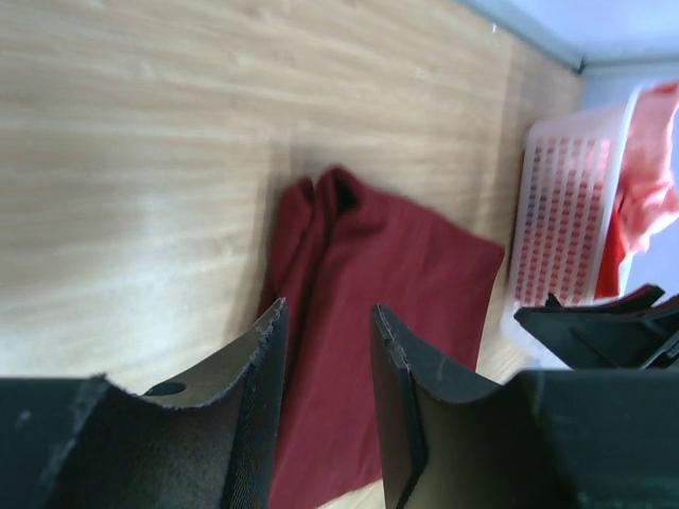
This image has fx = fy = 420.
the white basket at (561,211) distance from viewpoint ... 18in
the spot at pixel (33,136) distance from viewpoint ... 6in
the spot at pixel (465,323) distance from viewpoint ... 16in
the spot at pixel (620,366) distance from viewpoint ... 12in
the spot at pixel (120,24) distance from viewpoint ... 6in
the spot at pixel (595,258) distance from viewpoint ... 17in
